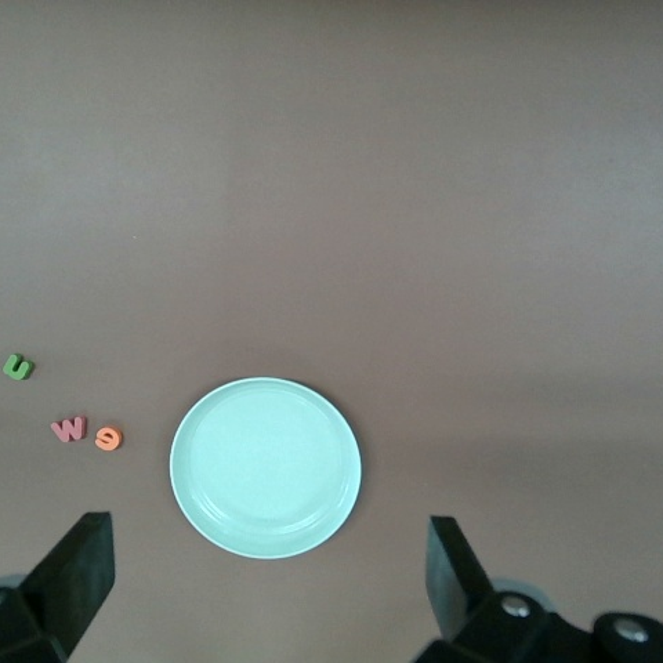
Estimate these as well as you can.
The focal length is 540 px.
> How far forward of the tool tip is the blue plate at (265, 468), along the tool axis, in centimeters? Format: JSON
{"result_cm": 39.5}
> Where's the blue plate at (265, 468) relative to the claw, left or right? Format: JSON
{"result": "left"}
